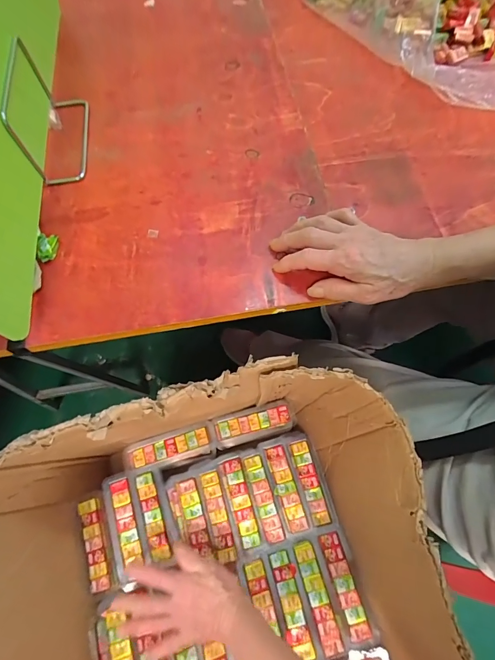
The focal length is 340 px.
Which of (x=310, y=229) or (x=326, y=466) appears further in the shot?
(x=326, y=466)

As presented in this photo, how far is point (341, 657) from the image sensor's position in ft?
1.439

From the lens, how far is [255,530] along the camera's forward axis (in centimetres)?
49.3

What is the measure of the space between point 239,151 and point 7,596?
1.946 feet

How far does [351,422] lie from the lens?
1.412ft

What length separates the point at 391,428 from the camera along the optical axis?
35.1cm

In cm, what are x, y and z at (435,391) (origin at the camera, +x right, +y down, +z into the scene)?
(25.3, 8.3, 46.4)

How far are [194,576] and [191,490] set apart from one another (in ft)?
0.353

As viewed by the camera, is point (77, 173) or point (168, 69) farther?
point (168, 69)

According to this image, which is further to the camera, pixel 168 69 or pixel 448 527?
pixel 168 69

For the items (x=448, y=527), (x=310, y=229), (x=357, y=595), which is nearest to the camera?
(x=310, y=229)

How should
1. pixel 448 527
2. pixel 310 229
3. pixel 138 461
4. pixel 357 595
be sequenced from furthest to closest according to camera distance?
pixel 138 461 > pixel 357 595 > pixel 448 527 > pixel 310 229

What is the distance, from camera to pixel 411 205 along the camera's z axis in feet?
1.294

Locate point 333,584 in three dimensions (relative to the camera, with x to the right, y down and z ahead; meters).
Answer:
(0.117, 0.346, 0.469)

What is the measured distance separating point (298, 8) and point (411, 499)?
0.700 m

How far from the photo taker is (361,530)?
0.441m

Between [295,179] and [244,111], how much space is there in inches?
5.32

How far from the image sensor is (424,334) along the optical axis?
76.8 cm

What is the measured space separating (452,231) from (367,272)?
0.143 meters

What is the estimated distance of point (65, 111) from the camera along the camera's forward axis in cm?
47.5

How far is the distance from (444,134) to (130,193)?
1.319ft

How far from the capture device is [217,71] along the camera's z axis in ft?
1.611

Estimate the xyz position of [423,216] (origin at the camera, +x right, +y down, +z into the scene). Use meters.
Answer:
(0.200, -0.130, 0.392)
